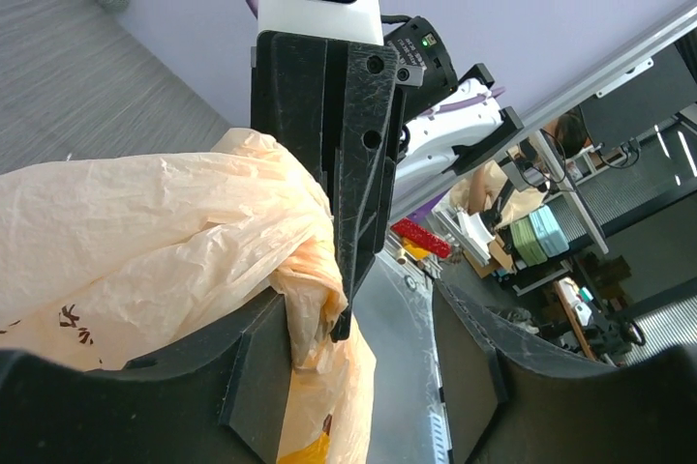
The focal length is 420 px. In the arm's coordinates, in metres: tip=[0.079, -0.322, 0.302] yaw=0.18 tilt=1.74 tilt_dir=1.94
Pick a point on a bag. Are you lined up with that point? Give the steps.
Bag: pixel (123, 246)
Going straight down, the gripper lands at: (357, 288)
Offset right in the image ≈ -0.066 m
Offset up in the image ≈ -0.010 m (measured parallel to the ground, though from here the point appears above the landing spot)
Image right, in the arm's axes = (cos(yaw), sin(yaw)) = (cos(0.18), sin(0.18)) = (0.984, 0.179)
Image up, in the arm's axes = (-sin(yaw), cos(yaw)) = (-0.179, 0.984)
Move = offset right * image right + offset up * image up = -0.066 * (0.984, 0.179) + (-0.010) * (-0.179, 0.984) = (-0.063, -0.022) m
Goal = tip + move = (0.079, -0.322) + (-0.063, -0.022) = (0.016, -0.344) m
Length of the move = sqrt((-0.063)^2 + (-0.022)^2) = 0.067 m
Lined up (within 0.02 m)? 0.067 >= 0.02, so no
